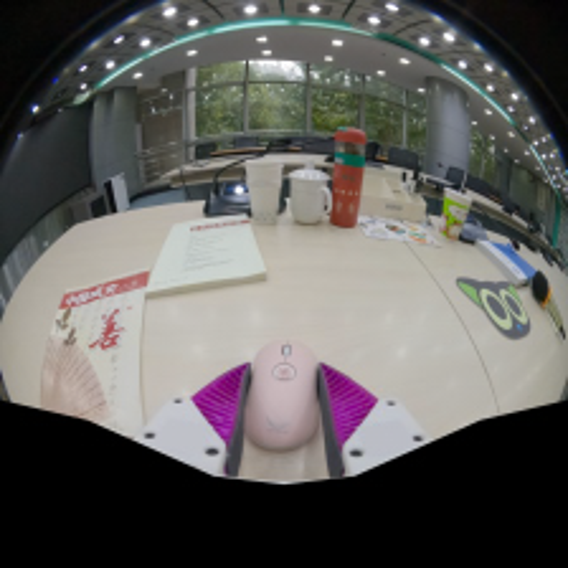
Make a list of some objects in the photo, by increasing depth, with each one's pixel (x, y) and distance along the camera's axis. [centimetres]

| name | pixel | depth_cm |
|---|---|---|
| white paper booklet | [201, 252] | 35.7 |
| red bottle | [351, 145] | 36.8 |
| white paper cup | [262, 176] | 39.9 |
| green and white cup | [455, 211] | 40.5 |
| white lidded mug | [310, 193] | 42.0 |
| colorful sticker sheet | [381, 229] | 47.6 |
| beige box | [384, 193] | 54.8 |

